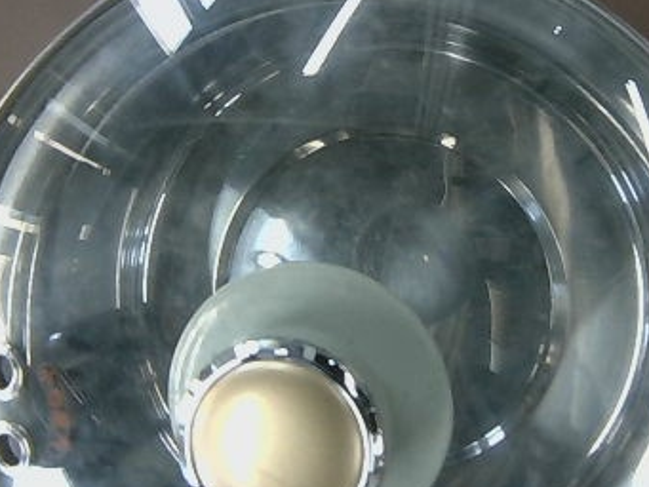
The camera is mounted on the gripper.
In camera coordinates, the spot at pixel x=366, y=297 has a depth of 21.2 cm.
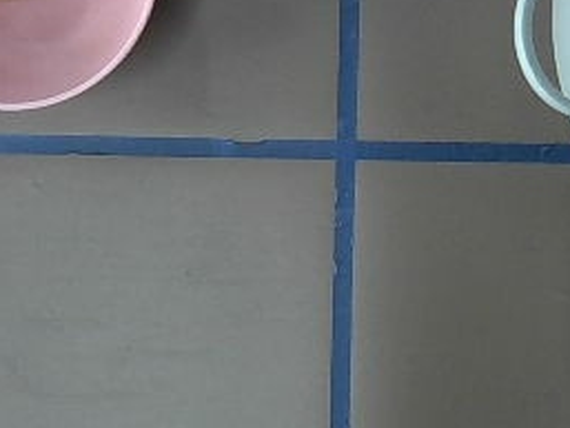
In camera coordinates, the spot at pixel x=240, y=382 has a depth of 52.5 cm.
